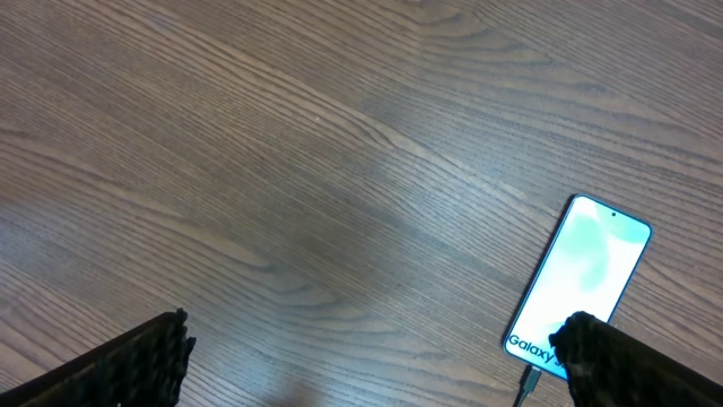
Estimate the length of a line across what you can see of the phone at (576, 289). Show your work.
True size ~ 15.8 cm
Endpoints: (539, 368), (615, 209)
Size in the image = sqrt((615 - 539)**2 + (368 - 209)**2) = 176 px
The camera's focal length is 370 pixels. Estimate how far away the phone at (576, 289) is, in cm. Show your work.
Distance = focal length * true size / size in the image = 370 * 15.8 / 176 = 33.2 cm
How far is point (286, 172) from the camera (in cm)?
34.1
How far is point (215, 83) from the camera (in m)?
0.34
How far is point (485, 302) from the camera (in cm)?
33.6
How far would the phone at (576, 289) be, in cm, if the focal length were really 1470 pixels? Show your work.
Distance = focal length * true size / size in the image = 1470 * 15.8 / 176 = 132.0 cm
